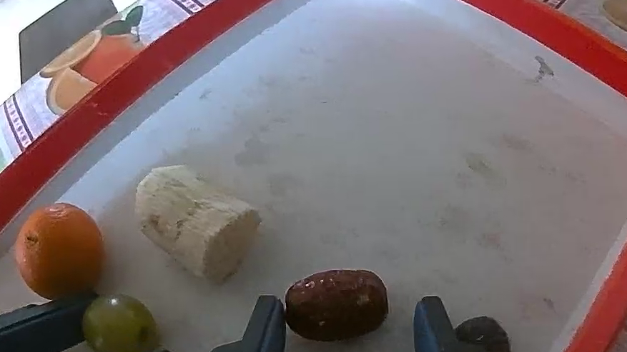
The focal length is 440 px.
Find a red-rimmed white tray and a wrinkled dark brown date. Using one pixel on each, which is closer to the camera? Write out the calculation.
Red-rimmed white tray: pixel (417, 124), depth ≈ 17.0 cm
Wrinkled dark brown date: pixel (337, 305), depth ≈ 11.7 cm
Compare the depths: 11.7 < 17.0
Closer to the camera: wrinkled dark brown date
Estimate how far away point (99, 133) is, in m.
0.176
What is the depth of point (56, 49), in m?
0.741
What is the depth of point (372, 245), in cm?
14.5
